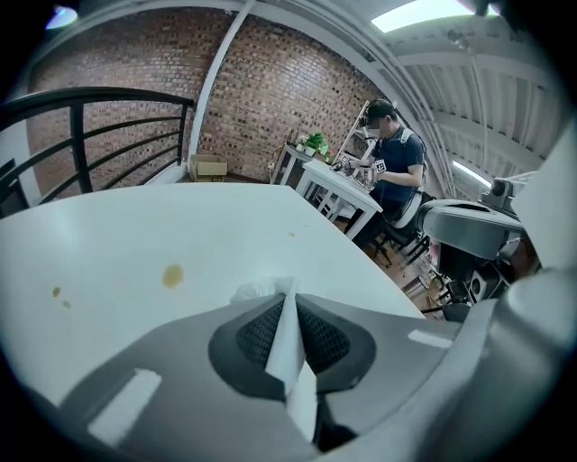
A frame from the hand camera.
[INFO] nearer to lens (the point at column 315, row 171 / the point at column 395, row 278): point at column 315, row 171
[INFO] farthest of the point at column 188, row 187 and the point at column 321, row 203: point at column 321, row 203
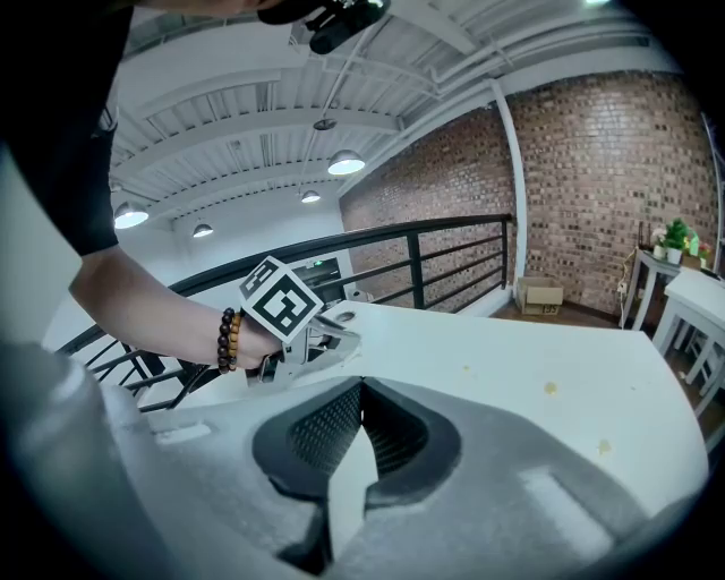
[INFO] nearer to lens (the point at column 239, row 211 / the point at column 384, row 175): point at column 384, row 175
[INFO] farthest of the point at column 231, row 235 and the point at column 510, row 299: point at column 231, row 235
